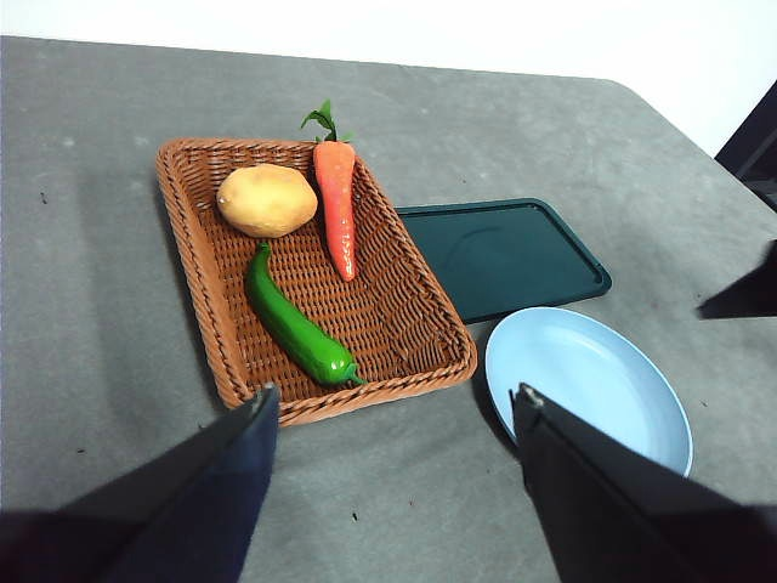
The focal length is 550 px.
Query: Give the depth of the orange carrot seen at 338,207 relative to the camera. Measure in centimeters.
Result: About 50.5 cm.
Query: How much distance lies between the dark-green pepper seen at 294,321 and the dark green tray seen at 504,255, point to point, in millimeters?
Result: Just about 289 mm.
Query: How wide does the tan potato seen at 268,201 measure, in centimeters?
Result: Around 8.6 cm across.
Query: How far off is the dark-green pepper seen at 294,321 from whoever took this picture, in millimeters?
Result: Around 415 mm.
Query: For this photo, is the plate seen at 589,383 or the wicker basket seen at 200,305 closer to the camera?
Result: The wicker basket is the nearer one.
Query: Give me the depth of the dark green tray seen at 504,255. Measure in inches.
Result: About 24.3 in.
